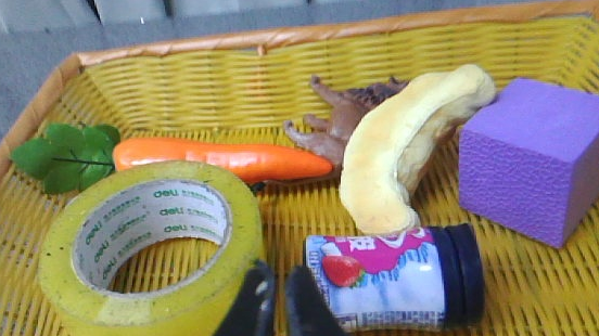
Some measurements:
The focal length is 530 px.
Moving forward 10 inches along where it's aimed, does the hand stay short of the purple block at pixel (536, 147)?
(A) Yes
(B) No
B
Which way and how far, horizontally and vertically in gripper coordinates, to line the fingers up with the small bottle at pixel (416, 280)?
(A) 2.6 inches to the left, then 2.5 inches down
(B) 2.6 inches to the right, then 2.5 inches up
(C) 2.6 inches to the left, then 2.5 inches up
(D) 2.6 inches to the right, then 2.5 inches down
D
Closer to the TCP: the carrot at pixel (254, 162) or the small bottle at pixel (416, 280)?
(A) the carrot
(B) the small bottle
B
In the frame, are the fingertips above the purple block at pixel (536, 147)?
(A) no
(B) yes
A
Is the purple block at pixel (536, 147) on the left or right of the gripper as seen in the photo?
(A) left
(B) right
B
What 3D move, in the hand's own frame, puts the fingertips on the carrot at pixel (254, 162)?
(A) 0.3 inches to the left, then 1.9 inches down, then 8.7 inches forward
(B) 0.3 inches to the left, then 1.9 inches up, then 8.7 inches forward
A
